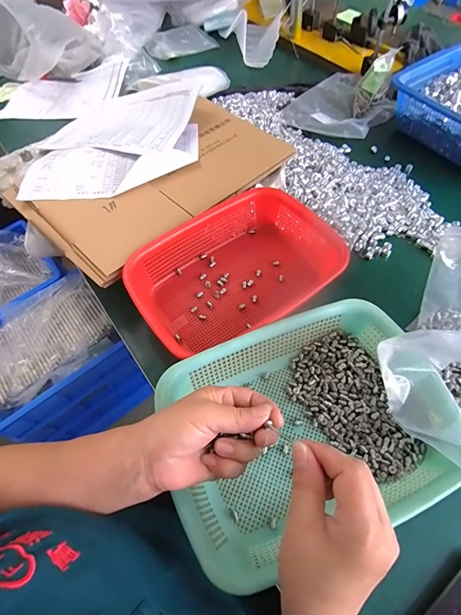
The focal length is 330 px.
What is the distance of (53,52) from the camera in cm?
77.7

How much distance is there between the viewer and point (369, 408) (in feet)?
1.293

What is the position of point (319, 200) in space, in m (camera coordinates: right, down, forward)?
(0.155, -0.186, 0.575)

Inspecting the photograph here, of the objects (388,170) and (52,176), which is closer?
(52,176)

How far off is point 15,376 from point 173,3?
1.132 meters

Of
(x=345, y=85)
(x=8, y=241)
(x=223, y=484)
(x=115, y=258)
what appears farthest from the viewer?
(x=8, y=241)

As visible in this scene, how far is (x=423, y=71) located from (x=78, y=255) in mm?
737

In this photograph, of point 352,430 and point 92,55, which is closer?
point 352,430

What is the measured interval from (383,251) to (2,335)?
3.068 ft

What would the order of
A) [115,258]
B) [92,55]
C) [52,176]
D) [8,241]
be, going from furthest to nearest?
[8,241] → [92,55] → [52,176] → [115,258]

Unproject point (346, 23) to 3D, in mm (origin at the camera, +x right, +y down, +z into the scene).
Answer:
(297, -727, 844)

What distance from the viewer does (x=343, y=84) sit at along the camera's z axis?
0.740 meters

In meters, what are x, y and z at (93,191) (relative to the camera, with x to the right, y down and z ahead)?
(-0.226, -0.192, 0.544)

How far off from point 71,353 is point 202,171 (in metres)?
0.569

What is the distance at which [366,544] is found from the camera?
0.199m

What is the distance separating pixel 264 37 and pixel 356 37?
0.236 m

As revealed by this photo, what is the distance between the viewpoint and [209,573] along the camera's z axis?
0.907ft

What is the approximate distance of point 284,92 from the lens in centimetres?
75.2

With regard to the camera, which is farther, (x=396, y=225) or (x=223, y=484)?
(x=396, y=225)

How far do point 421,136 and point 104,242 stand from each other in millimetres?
642

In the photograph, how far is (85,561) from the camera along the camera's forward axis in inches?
8.67

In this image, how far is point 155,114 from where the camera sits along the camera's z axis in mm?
639

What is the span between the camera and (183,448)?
0.270 m
